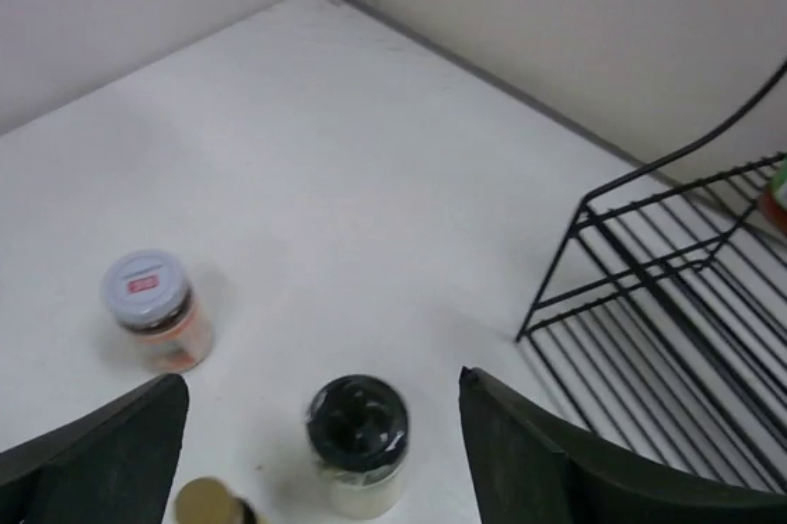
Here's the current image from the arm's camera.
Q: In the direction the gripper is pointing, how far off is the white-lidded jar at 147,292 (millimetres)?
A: Still 184 millimetres.
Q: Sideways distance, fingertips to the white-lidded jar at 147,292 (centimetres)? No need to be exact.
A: 13 centimetres to the left to line up with the white-lidded jar at 147,292.
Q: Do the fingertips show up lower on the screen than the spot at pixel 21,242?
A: Yes.
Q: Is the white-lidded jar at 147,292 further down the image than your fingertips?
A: No.
